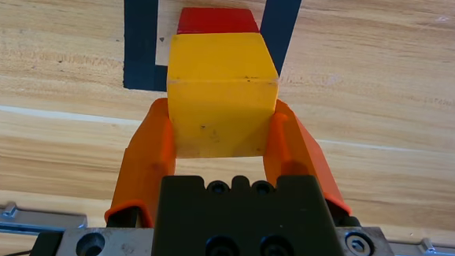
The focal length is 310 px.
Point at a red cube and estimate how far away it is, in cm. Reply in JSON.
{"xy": [217, 21], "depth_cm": 16.0}
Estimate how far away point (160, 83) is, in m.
0.207
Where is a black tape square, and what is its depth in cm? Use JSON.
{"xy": [140, 6], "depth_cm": 18.0}
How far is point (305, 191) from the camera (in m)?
0.076
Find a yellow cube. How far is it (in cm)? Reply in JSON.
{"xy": [221, 94], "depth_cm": 11.8}
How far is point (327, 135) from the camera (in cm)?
22.9
